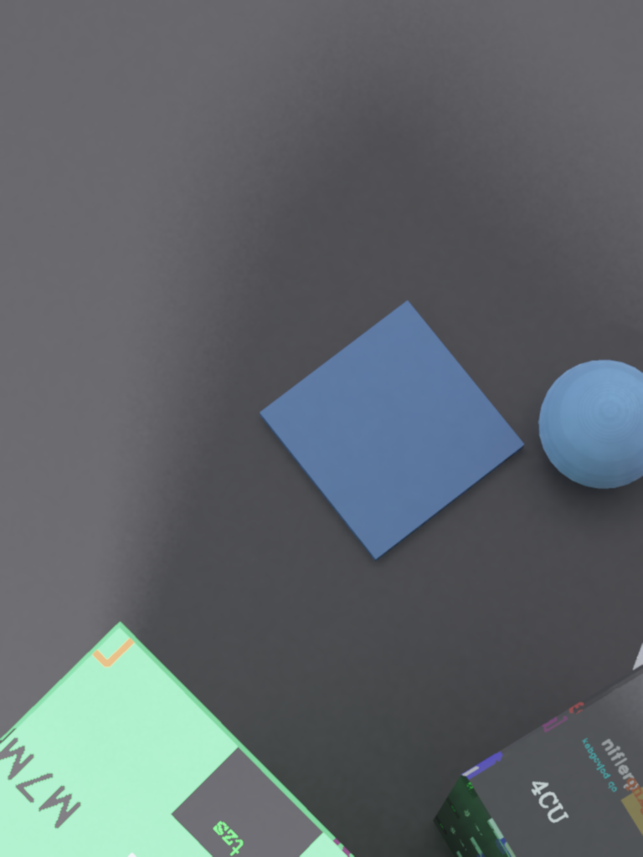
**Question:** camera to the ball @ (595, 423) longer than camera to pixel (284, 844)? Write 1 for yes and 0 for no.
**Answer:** 1

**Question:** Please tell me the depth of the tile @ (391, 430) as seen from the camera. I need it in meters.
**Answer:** I'd say 0.730 m.

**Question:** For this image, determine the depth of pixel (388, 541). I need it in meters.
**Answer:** Approximately 0.724 m.

